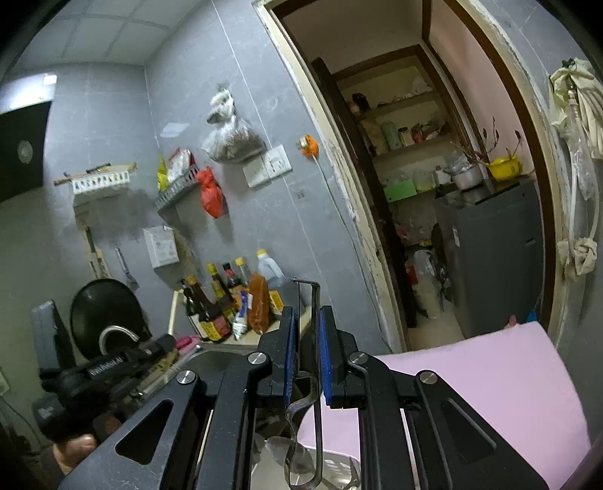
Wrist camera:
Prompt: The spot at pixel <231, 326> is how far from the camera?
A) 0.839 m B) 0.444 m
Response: A

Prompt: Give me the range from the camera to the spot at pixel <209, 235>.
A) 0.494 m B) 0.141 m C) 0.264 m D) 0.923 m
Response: D

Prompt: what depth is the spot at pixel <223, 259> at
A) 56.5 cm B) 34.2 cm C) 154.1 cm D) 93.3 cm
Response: D

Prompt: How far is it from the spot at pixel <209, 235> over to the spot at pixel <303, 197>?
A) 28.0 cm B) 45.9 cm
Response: B

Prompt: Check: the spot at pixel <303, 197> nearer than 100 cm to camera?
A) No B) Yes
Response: B

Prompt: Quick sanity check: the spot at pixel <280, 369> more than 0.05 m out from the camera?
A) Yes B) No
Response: A

